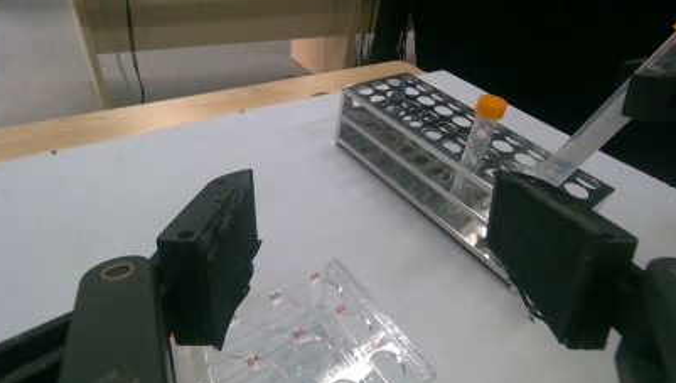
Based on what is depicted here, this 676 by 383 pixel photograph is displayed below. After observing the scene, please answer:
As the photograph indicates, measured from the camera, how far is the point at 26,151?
379 millimetres

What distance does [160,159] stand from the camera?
1.205 feet

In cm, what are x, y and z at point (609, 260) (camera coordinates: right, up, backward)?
(5.0, -1.3, -6.7)

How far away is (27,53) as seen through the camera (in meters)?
2.057

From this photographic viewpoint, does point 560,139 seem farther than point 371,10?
No

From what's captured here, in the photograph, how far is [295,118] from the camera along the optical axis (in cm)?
46.4

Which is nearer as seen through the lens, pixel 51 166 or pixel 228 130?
pixel 51 166

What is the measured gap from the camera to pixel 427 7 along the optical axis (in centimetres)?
144.4

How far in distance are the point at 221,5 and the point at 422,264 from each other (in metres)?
1.504

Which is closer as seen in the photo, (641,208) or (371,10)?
(641,208)

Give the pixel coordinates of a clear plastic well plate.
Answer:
(332,341)

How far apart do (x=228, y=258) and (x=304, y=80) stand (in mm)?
565

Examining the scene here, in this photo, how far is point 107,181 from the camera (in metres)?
0.333

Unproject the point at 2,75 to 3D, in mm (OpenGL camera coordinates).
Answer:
(-1709, 593, -1836)

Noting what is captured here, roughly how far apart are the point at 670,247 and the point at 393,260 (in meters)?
0.297

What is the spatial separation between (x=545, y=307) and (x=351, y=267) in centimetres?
22.5

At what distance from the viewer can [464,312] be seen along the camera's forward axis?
27.9 cm

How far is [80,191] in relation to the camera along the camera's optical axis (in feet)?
1.045

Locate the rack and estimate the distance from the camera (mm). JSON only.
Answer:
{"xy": [417, 129], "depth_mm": 335}

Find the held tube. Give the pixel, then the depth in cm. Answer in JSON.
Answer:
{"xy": [602, 120], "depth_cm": 20.3}
